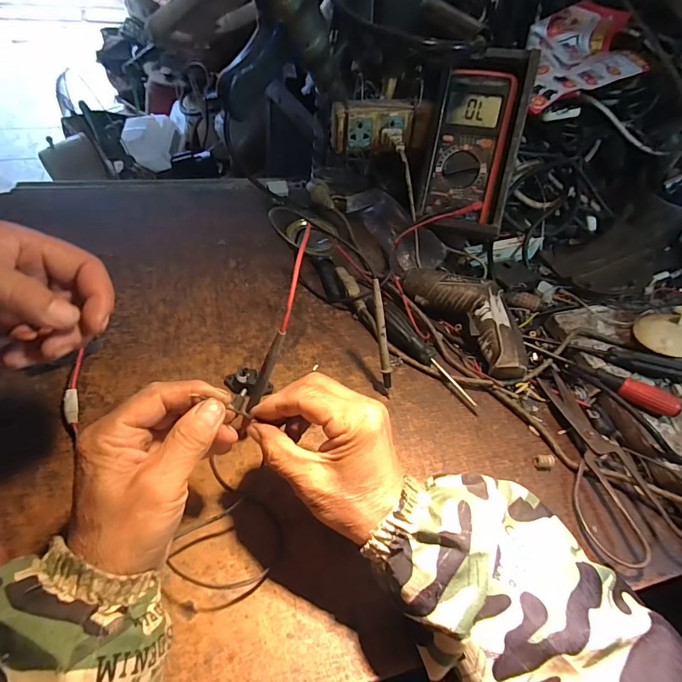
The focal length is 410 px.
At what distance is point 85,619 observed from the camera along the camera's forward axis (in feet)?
0.64

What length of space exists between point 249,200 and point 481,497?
0.50m

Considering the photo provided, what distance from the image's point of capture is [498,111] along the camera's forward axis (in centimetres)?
50.2

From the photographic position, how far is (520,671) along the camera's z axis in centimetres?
24.0

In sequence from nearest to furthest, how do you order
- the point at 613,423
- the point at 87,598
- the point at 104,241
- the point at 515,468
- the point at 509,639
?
the point at 87,598 < the point at 509,639 < the point at 515,468 < the point at 613,423 < the point at 104,241

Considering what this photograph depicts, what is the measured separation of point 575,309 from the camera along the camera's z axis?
1.707 feet

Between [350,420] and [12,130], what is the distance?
2665mm

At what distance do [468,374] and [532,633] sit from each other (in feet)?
0.86

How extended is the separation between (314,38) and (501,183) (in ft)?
0.88

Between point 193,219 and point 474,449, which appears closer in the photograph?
point 474,449

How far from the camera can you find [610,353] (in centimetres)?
46.2

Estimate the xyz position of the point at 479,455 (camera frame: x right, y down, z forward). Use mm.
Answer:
(139, 115, 403)

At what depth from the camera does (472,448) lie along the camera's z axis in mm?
408

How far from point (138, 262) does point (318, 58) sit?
319mm

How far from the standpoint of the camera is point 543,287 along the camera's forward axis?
0.55 meters

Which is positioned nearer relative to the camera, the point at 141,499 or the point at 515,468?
the point at 141,499

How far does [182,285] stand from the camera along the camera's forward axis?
18.78 inches

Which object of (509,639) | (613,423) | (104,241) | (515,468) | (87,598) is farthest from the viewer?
(104,241)

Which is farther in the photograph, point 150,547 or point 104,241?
point 104,241

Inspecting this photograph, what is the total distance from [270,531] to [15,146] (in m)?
2.41

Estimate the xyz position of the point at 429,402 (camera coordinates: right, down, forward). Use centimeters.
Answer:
(9.4, 6.6, 43.3)

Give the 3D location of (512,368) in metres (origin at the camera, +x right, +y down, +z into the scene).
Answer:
(0.180, 0.030, 0.428)

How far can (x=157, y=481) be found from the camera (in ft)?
0.74
